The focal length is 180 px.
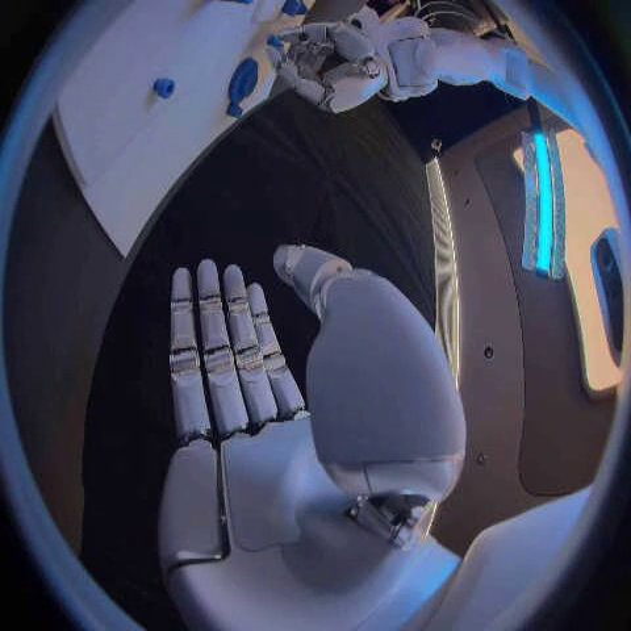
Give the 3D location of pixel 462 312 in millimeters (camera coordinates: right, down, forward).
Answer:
(1575, -22, 1434)

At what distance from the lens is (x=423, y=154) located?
194.1 cm

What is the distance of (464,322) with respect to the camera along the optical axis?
139.2cm

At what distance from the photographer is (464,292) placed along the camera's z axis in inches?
56.80

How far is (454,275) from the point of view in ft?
5.167

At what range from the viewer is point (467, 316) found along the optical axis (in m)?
1.381

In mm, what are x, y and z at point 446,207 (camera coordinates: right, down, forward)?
(1775, -1134, 1736)

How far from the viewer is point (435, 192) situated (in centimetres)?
189.1

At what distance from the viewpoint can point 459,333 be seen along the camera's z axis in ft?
4.660

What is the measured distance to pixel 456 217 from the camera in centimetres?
160.0

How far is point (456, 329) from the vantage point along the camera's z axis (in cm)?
145.4
